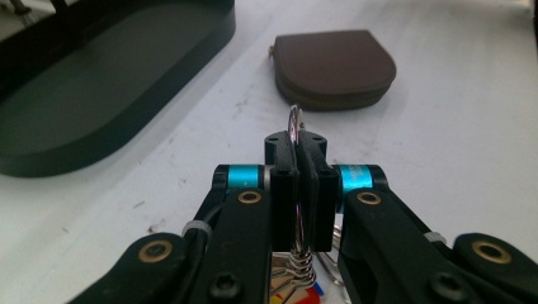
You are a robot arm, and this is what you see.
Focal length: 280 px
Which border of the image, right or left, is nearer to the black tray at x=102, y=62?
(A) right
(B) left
B
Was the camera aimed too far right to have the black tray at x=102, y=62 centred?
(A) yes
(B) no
A
